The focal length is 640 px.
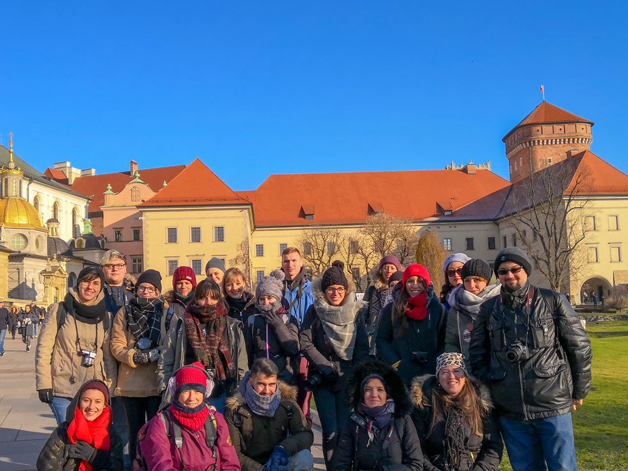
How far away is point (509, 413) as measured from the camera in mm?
4477

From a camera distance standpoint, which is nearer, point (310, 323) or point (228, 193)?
point (310, 323)

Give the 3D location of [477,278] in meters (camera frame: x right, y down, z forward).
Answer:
(1.36, 0.36, 5.37)

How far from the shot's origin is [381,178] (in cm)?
7822

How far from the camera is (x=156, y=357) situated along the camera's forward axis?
5280 millimetres

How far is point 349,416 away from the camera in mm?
4952

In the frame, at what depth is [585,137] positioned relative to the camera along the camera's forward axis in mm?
77496

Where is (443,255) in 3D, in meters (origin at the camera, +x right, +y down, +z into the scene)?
(9.47, 1.52, 46.98)

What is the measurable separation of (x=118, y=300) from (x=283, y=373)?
71.2 inches

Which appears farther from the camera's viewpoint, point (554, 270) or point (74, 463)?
point (554, 270)

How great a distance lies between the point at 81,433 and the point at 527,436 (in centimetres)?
315

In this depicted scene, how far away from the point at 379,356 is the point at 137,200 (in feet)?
249

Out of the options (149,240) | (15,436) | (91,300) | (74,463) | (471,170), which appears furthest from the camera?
(471,170)

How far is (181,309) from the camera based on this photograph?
19.3 ft

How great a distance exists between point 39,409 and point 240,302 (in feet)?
19.4

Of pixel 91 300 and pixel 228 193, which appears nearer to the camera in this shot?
pixel 91 300

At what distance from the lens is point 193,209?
6296 centimetres

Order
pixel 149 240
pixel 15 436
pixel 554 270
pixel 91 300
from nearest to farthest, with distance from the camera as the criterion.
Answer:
pixel 91 300 → pixel 15 436 → pixel 554 270 → pixel 149 240

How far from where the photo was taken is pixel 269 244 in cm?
7112

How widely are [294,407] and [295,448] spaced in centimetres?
33

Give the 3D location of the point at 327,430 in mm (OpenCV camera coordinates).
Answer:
(118, 1771, 5701)

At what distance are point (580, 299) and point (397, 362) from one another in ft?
207

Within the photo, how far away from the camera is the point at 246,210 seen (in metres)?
63.8
